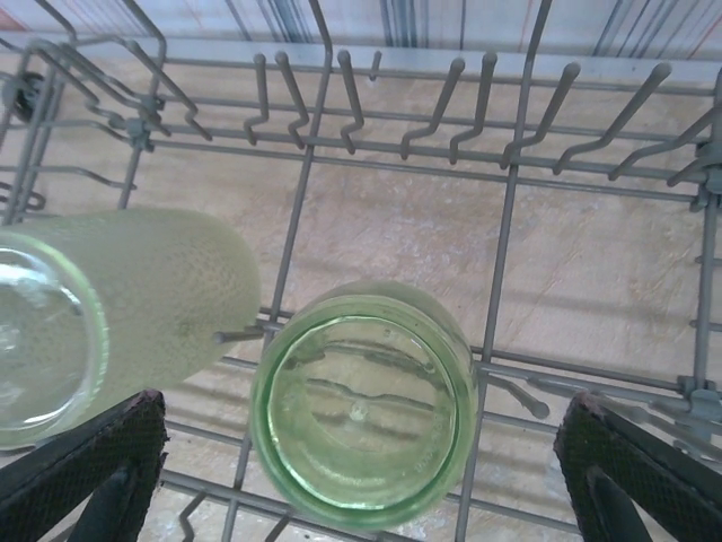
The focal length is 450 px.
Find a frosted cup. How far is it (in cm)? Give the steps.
Location: (364, 400)
Endpoints: (251, 401), (476, 408)
Apparent size = √((476 - 251)² + (408 - 401)²) = 225 px
True size ≈ 6.2 cm
Depth = focal length × true size / apparent size = 450 × 6.2 / 225 = 12.4 cm
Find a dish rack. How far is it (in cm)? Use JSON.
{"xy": [690, 414], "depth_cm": 18.5}
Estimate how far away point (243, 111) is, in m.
0.30
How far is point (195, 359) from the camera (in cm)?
16.2
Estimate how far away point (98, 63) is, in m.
0.34
